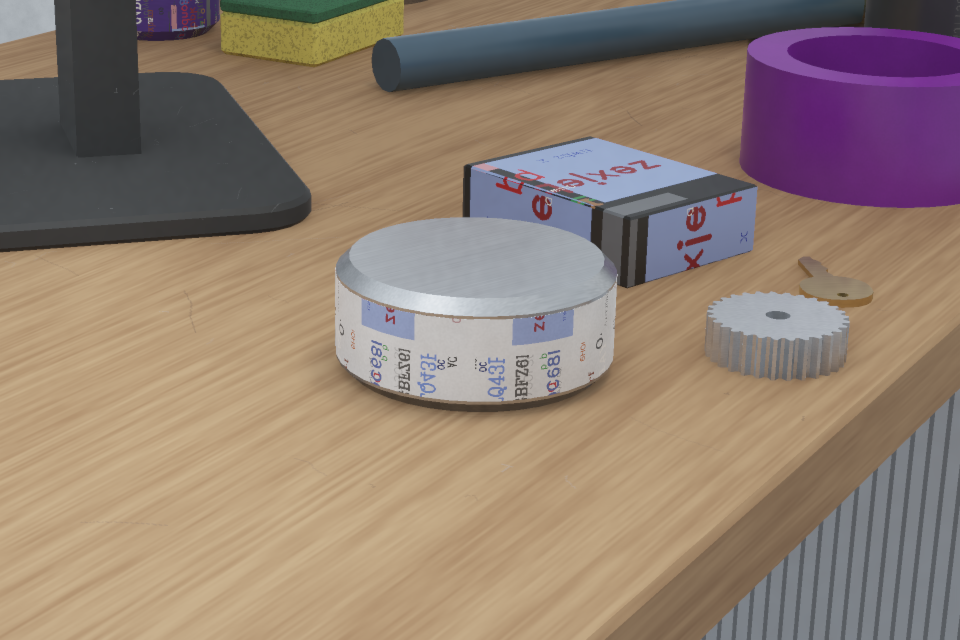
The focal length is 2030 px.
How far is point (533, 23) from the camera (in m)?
0.977
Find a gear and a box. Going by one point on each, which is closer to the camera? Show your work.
Gear: pixel (776, 336), depth ≈ 61.5 cm
Box: pixel (619, 204), depth ≈ 69.8 cm
Depths: 61.5 < 69.8
Answer: gear
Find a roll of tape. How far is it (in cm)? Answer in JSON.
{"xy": [854, 116], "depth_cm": 78.0}
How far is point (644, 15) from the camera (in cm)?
101.2
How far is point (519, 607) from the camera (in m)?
0.478
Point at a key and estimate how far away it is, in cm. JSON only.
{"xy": [832, 286], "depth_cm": 69.1}
